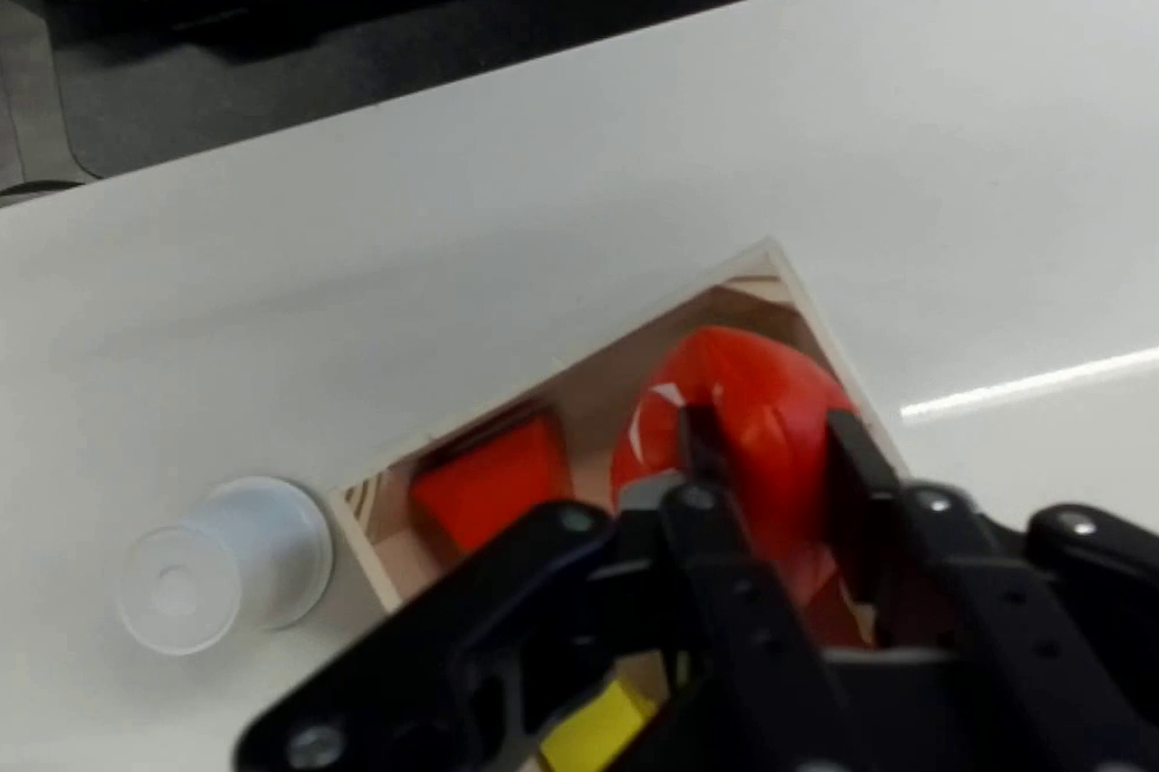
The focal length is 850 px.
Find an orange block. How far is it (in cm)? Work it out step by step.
Position in the image: (488, 484)
Opposite edges: (433, 519), (564, 452)
Size in pixels = √((564 − 433)² + (519 − 452)²) = 147 px
Physical size ≈ 4.0 cm
Depth = focal length × physical size / size in pixels = 850 × 4.0 / 147 = 23.1 cm
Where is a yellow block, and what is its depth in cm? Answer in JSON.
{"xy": [595, 733], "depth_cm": 22.9}
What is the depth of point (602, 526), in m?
0.117
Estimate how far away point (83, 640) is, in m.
0.285
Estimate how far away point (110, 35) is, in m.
0.334
